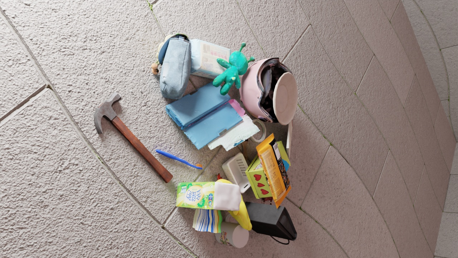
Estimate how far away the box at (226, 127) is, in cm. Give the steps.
Opposite edges: (193, 144), (245, 111)
Physical span: about 20.9 cm
Apparent span = sqrt((245 - 193)^2 + (144 - 111)^2) = 62 px
Focal length: about 330 px
Depth = focal length * physical span / apparent span = 330 * 20.9 / 62 = 111.2 cm
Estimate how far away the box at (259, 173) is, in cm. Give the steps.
Opposite edges: (282, 142), (253, 191)
Physical span: about 21.3 cm
Apparent span = sqrt((282 - 253)^2 + (191 - 142)^2) = 57 px
Depth = focal length * physical span / apparent span = 330 * 21.3 / 57 = 123.3 cm
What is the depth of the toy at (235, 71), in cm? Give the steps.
Opposite edges: (212, 84), (254, 57)
Physical span: about 16.7 cm
Apparent span = sqrt((254 - 212)^2 + (84 - 57)^2) = 50 px
Depth = focal length * physical span / apparent span = 330 * 16.7 / 50 = 110.2 cm
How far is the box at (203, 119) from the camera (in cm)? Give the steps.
Opposite edges: (180, 129), (229, 96)
Physical span: about 19.3 cm
Apparent span = sqrt((229 - 180)^2 + (129 - 96)^2) = 59 px
Depth = focal length * physical span / apparent span = 330 * 19.3 / 59 = 107.9 cm
